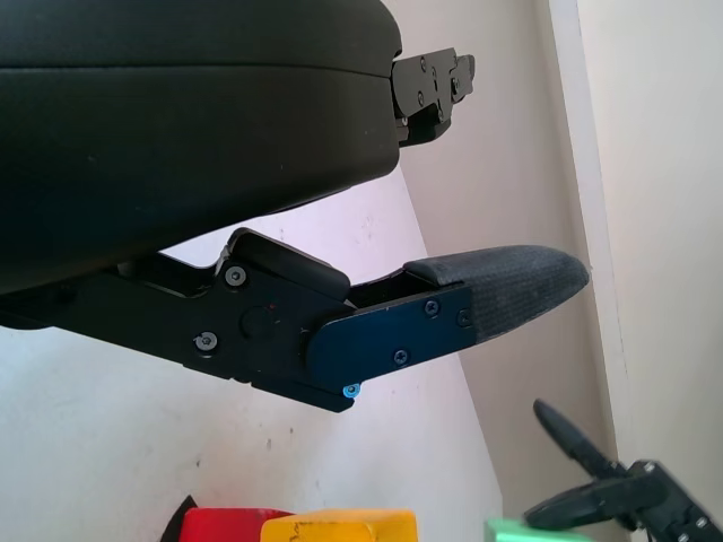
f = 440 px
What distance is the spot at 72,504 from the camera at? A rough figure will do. 159 millimetres.
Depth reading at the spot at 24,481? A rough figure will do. 147 millimetres.
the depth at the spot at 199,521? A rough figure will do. 198 millimetres.
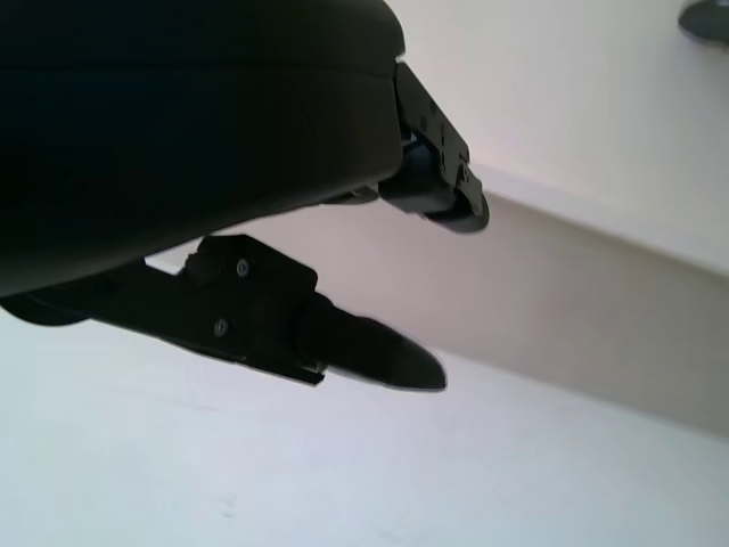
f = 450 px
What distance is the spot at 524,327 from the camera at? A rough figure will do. 530 millimetres.
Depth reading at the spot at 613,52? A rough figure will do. 525 millimetres.
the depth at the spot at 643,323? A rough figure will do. 532 millimetres.
